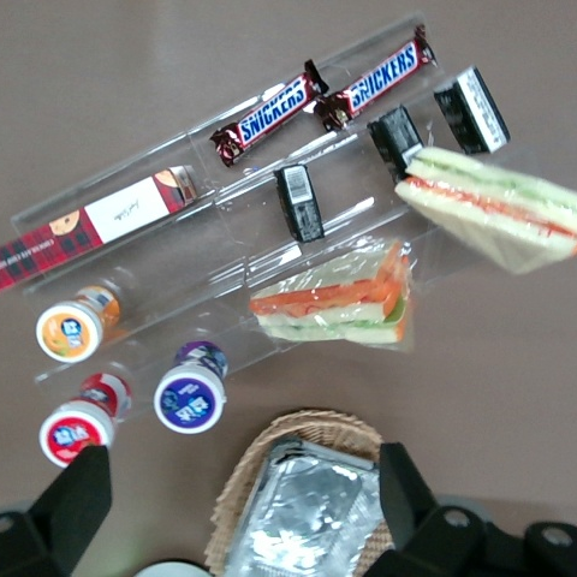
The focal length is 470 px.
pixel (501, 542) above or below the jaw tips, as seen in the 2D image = below
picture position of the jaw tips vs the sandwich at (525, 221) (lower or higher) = lower
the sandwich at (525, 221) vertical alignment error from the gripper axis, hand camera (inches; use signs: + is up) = 3
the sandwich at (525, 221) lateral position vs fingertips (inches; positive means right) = 8
